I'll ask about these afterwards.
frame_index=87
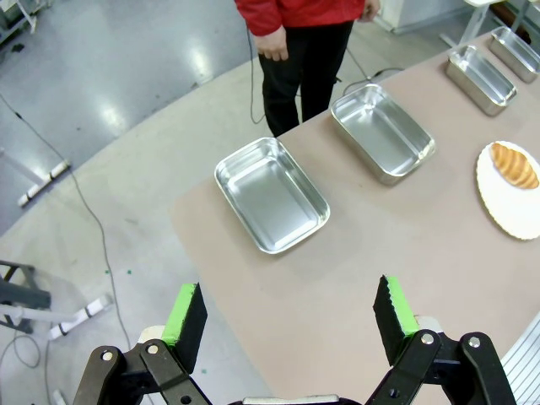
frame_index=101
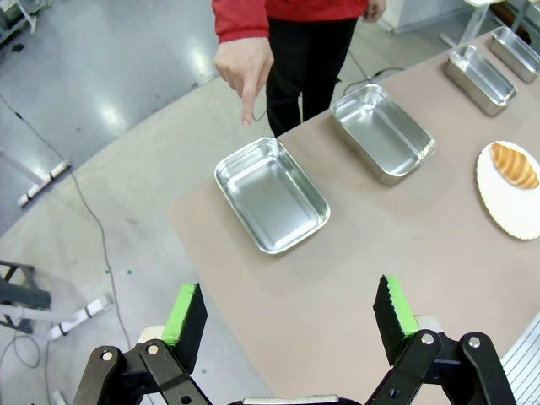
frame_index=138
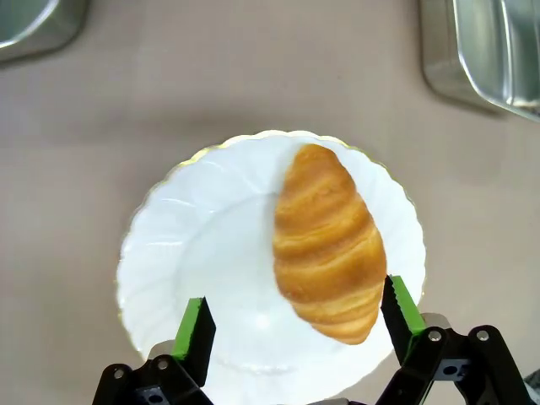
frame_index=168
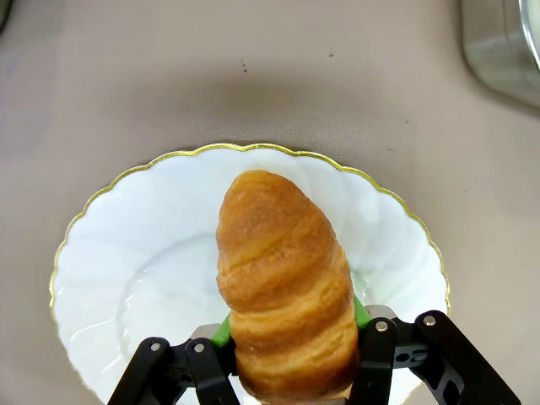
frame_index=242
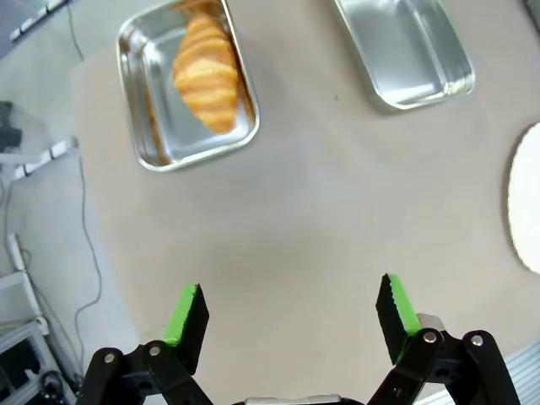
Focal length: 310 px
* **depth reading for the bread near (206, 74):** 0.280 m.
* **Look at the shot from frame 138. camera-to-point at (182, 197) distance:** 0.176 m.
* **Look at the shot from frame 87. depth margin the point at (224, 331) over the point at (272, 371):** 0.867 m.
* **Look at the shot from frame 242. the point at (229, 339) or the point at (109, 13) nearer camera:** The point at (229, 339).
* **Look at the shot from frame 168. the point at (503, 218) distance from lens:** 0.140 m.
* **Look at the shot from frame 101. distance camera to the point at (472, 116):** 0.568 m.
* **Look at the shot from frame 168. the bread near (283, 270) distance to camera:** 0.091 m.
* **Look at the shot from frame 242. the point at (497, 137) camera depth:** 0.310 m.
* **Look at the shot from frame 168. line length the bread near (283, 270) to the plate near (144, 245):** 0.067 m.
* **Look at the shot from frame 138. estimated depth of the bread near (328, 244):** 0.161 m.
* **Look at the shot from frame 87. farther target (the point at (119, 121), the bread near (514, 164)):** The point at (119, 121).
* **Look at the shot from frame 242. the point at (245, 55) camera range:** 0.322 m.
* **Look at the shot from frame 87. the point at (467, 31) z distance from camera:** 1.084 m.
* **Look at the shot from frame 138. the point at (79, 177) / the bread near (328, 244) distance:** 0.162 m.
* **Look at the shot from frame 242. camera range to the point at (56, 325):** 1.324 m.
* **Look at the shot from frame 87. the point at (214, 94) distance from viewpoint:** 1.789 m.
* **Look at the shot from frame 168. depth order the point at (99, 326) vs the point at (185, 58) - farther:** The point at (99, 326).
